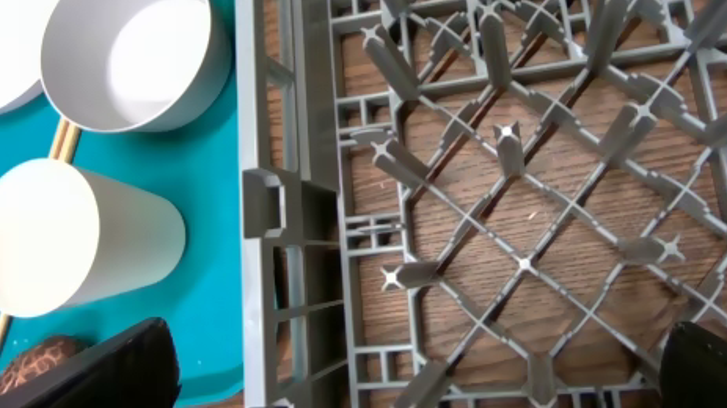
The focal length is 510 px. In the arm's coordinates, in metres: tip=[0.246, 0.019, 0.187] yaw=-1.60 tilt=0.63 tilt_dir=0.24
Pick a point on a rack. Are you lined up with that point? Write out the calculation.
Rack: at (547, 163)
Going straight down, the gripper lands at: (485, 286)
Gap right in the picture ≈ 0.035 m
Gap up in the picture ≈ 0.067 m
Picture right, in the arm's axes = (cos(yaw), sin(yaw)) = (cos(-1.60), sin(-1.60)) = (-0.029, -1.000)
Picture up, in the arm's axes = (-sin(yaw), cos(yaw)) = (1.000, -0.029)
Move = gap right * picture right + gap up * picture up = 0.035 * (-0.029, -1.000) + 0.067 * (1.000, -0.029) = (0.066, -0.037) m
New position = tip + move = (0.246, 0.019) + (0.066, -0.037) = (0.312, -0.018) m
Length of the move = sqrt(0.066^2 + (-0.037)^2) = 0.076 m
Lined up (within 0.02 m)? 0.076 >= 0.02, so no
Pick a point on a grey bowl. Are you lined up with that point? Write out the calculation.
Grey bowl: at (131, 38)
Going straight down, the gripper lands at: (485, 286)
Gap right in the picture ≈ -0.242 m
Gap up in the picture ≈ 0.163 m
Picture right, in the arm's axes = (cos(yaw), sin(yaw)) = (cos(-1.60), sin(-1.60)) = (-0.029, -1.000)
Picture up, in the arm's axes = (-sin(yaw), cos(yaw)) = (1.000, -0.029)
Move = gap right * picture right + gap up * picture up = -0.242 * (-0.029, -1.000) + 0.163 * (1.000, -0.029) = (0.170, 0.237) m
New position = tip + move = (0.246, 0.019) + (0.170, 0.237) = (0.416, 0.256) m
Length of the move = sqrt(0.170^2 + 0.237^2) = 0.292 m
Lined up (within 0.02 m)? 0.292 >= 0.02, so no
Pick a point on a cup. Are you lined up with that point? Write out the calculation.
Cup: at (60, 242)
Going straight down, the gripper lands at: (485, 286)
Gap right in the picture ≈ -0.202 m
Gap up in the picture ≈ 0.021 m
Picture right, in the arm's axes = (cos(yaw), sin(yaw)) = (cos(-1.60), sin(-1.60)) = (-0.029, -1.000)
Picture up, in the arm's axes = (-sin(yaw), cos(yaw)) = (1.000, -0.029)
Move = gap right * picture right + gap up * picture up = -0.202 * (-0.029, -1.000) + 0.021 * (1.000, -0.029) = (0.027, 0.201) m
New position = tip + move = (0.246, 0.019) + (0.027, 0.201) = (0.273, 0.220) m
Length of the move = sqrt(0.027^2 + 0.201^2) = 0.203 m
Lined up (within 0.02 m)? 0.203 >= 0.02, so no
